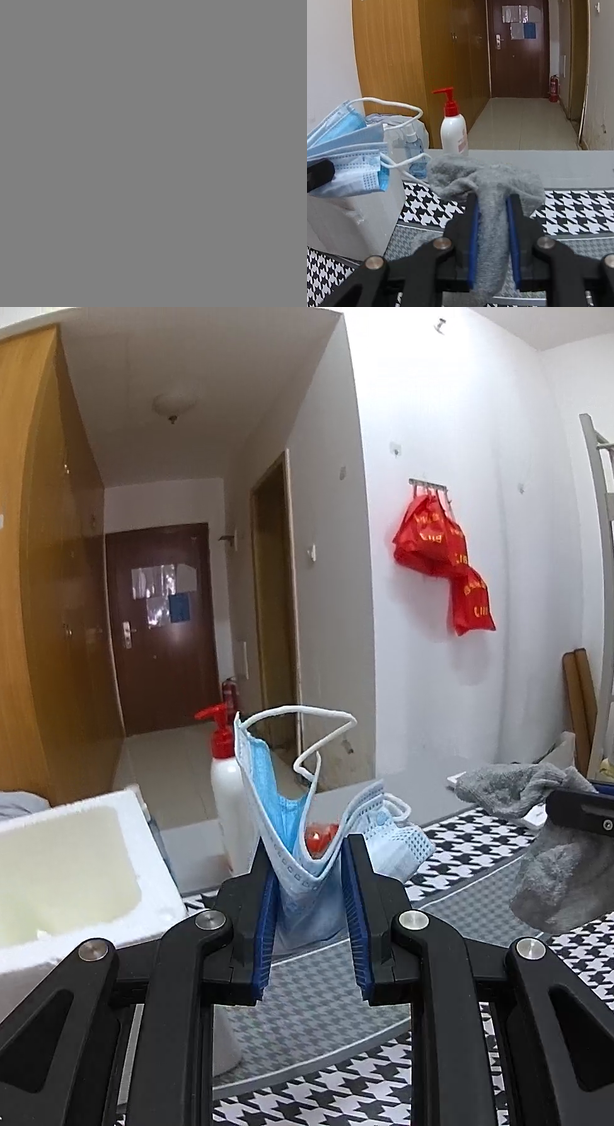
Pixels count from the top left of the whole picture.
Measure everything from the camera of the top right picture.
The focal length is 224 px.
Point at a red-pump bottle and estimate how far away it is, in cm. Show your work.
Location: (453, 132)
Edges: (441, 123), (465, 119)
Size in the image = √((465 − 441)² + (123 − 119)²) = 24 px
Real size ≈ 4.5 cm
Distance from the camera = focal length × real size / size in the image = 224 × 4.5 / 24 = 42.0 cm
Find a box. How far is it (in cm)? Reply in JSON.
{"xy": [354, 216], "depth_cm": 23.2}
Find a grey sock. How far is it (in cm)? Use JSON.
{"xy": [489, 197], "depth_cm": 11.2}
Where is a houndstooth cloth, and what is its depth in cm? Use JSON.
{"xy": [584, 219], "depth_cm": 34.6}
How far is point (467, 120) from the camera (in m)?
2.561
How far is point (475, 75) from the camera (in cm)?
287.5
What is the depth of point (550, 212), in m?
0.371
